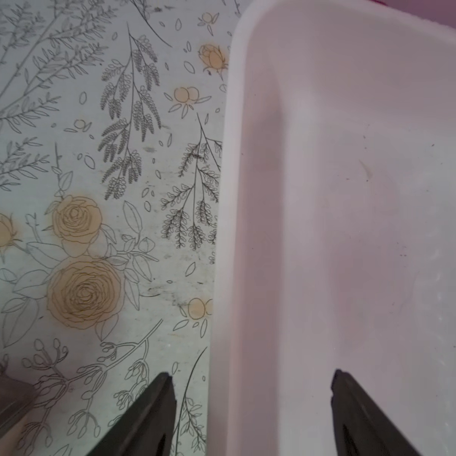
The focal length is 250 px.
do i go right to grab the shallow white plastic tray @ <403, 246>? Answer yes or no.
yes
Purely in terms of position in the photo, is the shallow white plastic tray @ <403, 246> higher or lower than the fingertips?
higher
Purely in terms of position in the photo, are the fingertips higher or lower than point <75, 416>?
higher
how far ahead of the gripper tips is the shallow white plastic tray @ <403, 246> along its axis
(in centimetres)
12.5
